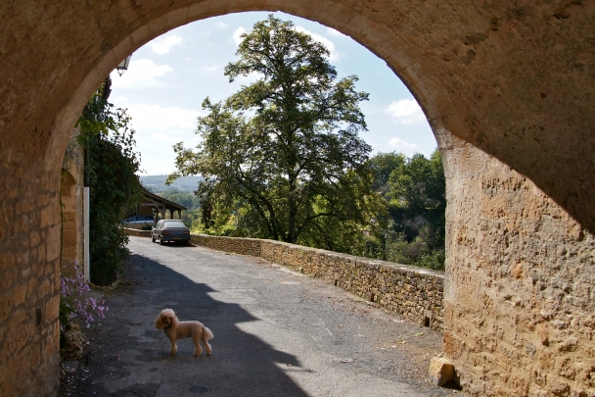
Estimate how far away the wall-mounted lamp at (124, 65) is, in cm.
880.5
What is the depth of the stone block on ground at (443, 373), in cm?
478.5
